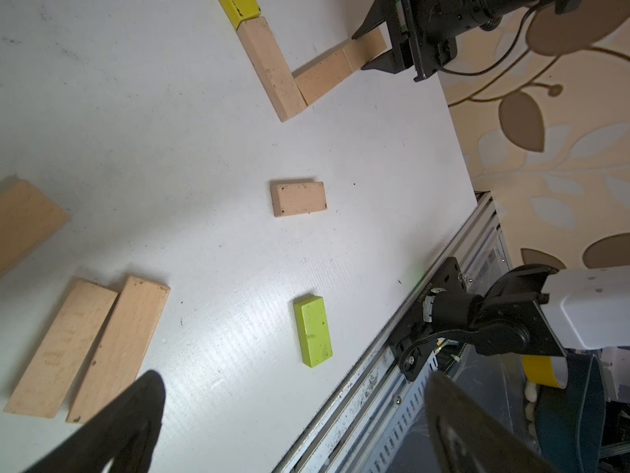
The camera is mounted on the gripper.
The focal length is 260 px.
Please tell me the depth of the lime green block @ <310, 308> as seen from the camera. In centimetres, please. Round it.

roughly 26 centimetres

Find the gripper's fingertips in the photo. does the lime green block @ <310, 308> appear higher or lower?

higher

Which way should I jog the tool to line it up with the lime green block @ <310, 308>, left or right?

right

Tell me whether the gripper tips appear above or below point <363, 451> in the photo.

above

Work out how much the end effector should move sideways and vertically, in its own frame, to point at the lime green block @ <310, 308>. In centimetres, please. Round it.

right by 2 centimetres, down by 9 centimetres

